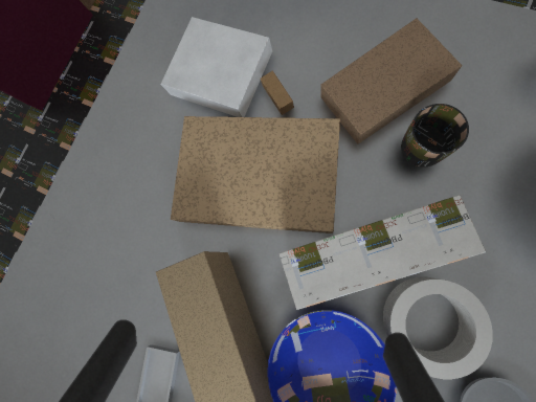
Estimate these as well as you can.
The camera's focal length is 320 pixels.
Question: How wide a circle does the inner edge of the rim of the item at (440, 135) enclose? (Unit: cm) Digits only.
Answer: 6.0

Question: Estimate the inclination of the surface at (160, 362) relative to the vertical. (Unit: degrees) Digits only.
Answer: 90

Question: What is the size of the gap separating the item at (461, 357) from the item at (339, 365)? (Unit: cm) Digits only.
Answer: 1.1

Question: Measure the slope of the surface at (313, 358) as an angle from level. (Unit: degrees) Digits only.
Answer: 0

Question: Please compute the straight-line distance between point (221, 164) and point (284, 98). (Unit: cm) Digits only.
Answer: 13.5

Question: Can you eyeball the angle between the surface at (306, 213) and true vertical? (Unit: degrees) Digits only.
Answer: 90

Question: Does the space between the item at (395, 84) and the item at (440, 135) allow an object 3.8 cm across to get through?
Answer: no

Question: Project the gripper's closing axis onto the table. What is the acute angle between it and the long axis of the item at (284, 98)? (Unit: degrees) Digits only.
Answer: 57

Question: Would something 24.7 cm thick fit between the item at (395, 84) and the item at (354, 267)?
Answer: no

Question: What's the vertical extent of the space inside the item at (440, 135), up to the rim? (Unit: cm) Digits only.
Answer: 5.8

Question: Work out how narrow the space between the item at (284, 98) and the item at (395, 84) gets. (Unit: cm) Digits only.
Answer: 4.3

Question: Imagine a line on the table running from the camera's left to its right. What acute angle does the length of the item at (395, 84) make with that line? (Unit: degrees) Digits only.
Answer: 33

